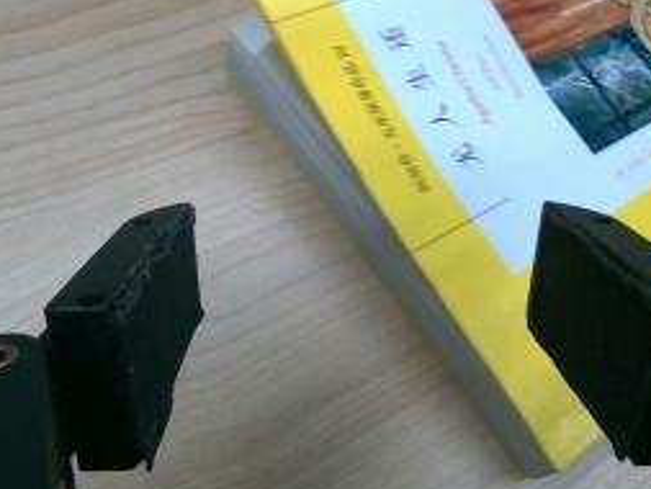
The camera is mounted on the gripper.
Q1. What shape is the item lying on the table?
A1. A flat rectangular block

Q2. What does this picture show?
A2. A yellow and white paperback book with Chinese writing on its cover lies on a light wood-grain surface, with two black gripper fingers in the foreground.

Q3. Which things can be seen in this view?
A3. A book, a wood-grain surface and two black gripper fingers are in view.

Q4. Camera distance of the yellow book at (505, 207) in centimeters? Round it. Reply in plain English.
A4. It's about 14 cm away.

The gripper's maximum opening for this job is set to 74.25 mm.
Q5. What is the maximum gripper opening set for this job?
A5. The maximum gripper opening is set to 74.25 mm.

